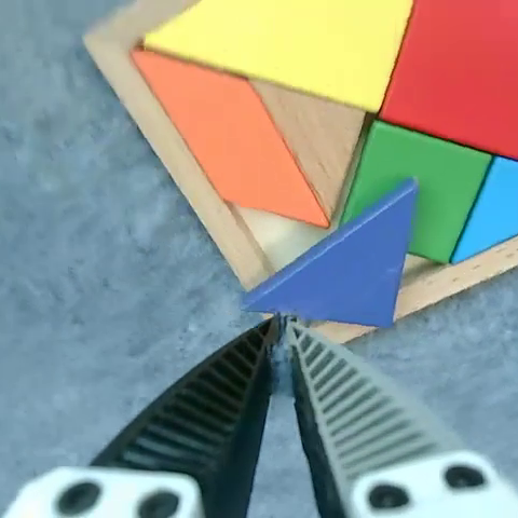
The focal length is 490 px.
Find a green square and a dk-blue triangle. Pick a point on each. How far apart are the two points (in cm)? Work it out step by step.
Green square: pixel (447, 169), depth ~ 14.0 cm
Dk-blue triangle: pixel (346, 280), depth ~ 14.4 cm
Difference in the image plane ~ 4.3 cm
Depth difference = 14.4 - 14.0 = 0.4 cm
Total distance = sqrt(difference in the image plane**2 + depth difference**2) = sqrt(4.3**2 + 0.4**2) = 4.3 cm
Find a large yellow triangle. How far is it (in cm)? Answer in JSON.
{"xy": [332, 49], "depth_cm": 13.1}
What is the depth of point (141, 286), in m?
0.168
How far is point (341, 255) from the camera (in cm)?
14.1
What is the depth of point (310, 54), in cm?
13.2
